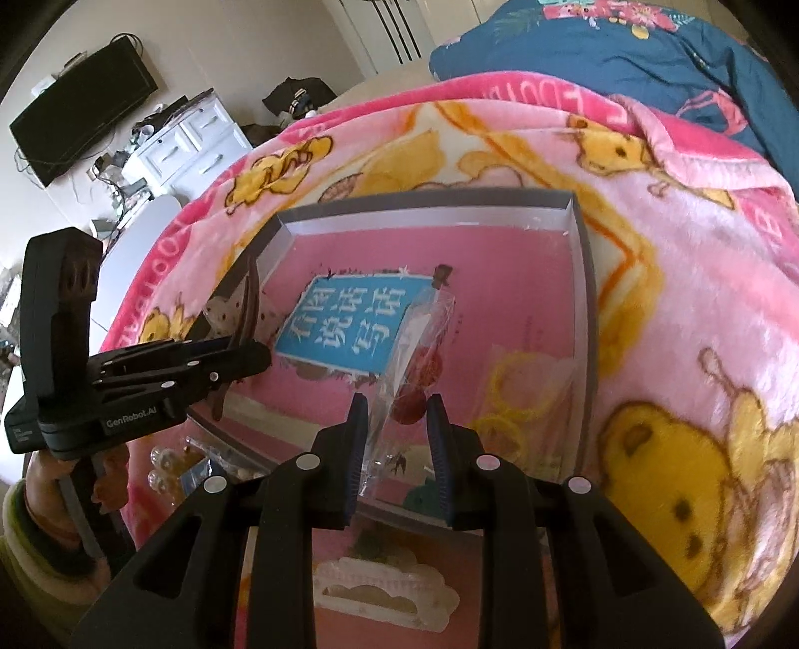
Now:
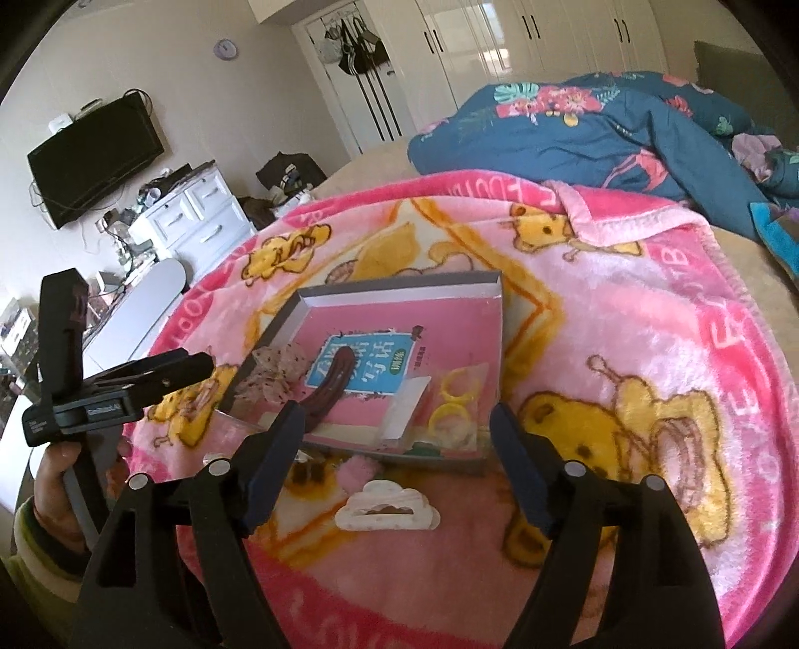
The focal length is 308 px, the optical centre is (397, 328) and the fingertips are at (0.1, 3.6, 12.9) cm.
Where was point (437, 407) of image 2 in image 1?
[475, 418]
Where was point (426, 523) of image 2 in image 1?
[434, 626]
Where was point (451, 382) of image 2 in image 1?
[502, 377]
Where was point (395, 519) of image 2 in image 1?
[389, 614]
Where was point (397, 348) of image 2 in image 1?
[410, 300]
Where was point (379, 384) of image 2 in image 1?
[377, 359]
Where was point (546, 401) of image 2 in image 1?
[642, 418]
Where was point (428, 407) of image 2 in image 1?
[457, 412]
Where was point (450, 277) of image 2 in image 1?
[492, 194]
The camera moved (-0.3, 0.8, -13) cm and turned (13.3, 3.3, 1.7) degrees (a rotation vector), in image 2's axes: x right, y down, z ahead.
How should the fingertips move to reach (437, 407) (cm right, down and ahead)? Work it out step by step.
Match in image 1: (475, 418)
Lens distortion: small
Corrected for the turn = (475, 418) rotated by (-13.3, -3.3, -1.7) degrees = (467, 498)
Disparity in y = 498 - 407 = 91 px
Pixels from centre = 498 - 328 = 170 px
Depth = (focal length · move down - pixels from centre · move ahead) / disparity = (308 · 0.8 - 170 · (-13)) / 91 = (246.4 - (-2210)) / 91 = 2456.4 / 91 = 27.0 cm
Right of the camera ≈ 3.7 cm
Down from the camera ≈ 7.2 cm
Offset = (right, down, depth) - fingertips = (3.7, 7.2, 27.0) - (0.1, 3.6, 12.9) = (3.6, 3.6, 14.1) cm
Between the fingers? no
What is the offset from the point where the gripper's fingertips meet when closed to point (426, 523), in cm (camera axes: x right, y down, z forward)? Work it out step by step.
Match in image 1: (434, 626)
Lens distortion: too large to triangulate
Estimated depth ≈ 18.1 cm
Right of the camera ≈ 2.0 cm
Down from the camera ≈ 13.6 cm
Offset = (right, down, depth) - fingertips = (2.0, 13.6, 18.1) - (0.1, 3.6, 12.9) = (1.9, 10.0, 5.2) cm
Between the fingers? no
